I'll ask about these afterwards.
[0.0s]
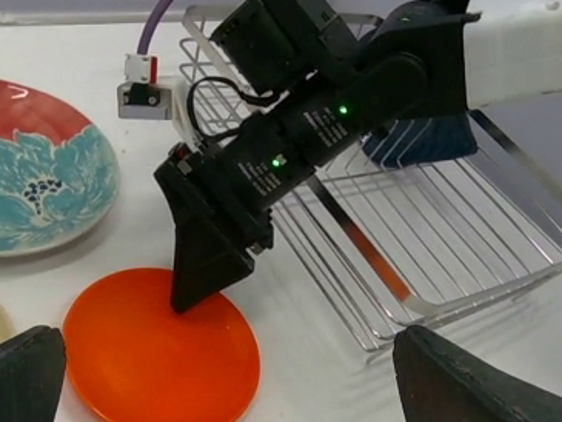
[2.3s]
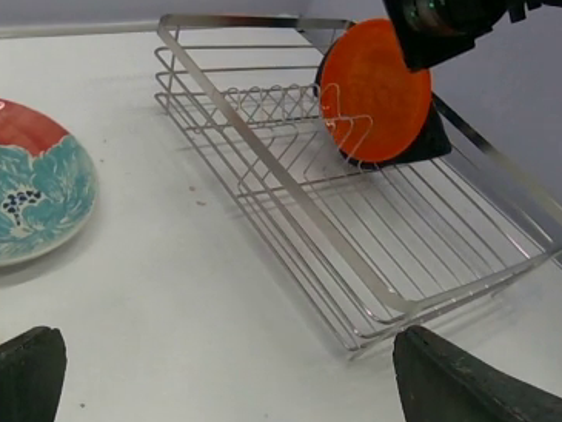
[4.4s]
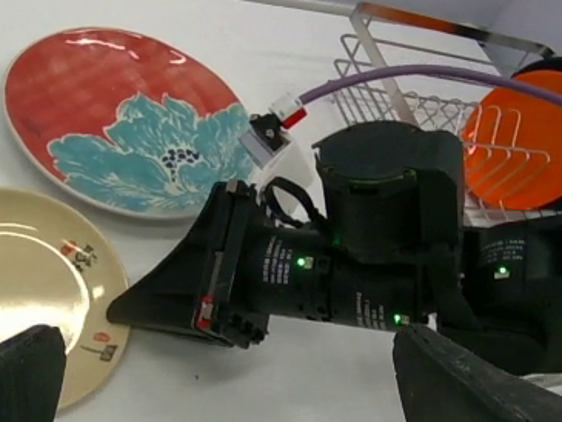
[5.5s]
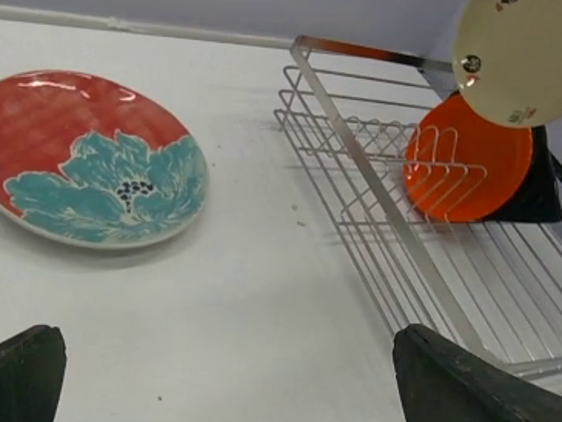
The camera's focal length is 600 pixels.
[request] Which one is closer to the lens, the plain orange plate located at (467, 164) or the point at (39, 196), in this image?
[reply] the point at (39, 196)
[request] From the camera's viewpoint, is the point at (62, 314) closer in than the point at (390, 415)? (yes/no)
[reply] yes
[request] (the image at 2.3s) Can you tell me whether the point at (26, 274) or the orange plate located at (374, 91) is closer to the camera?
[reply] the point at (26, 274)
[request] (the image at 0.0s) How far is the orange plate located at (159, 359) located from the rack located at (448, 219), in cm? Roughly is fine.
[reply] approx. 43 centimeters
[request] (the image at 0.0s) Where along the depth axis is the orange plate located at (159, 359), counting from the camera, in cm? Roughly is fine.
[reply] approx. 44 centimeters
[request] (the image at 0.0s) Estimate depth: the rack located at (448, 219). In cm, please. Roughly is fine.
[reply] approx. 74 centimeters
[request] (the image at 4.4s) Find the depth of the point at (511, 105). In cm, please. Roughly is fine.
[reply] approx. 67 centimeters
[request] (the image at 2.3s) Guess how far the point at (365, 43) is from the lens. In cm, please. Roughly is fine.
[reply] approx. 69 centimeters
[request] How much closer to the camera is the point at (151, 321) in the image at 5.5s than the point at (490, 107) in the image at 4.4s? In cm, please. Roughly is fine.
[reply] 23 centimeters
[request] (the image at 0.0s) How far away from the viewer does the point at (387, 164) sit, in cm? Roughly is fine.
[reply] approx. 76 centimeters
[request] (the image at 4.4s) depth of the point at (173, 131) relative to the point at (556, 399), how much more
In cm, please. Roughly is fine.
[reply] approx. 44 centimeters
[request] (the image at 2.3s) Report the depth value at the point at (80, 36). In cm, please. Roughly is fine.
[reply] approx. 76 centimeters
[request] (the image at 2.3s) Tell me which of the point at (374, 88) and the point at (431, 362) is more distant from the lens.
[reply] the point at (374, 88)
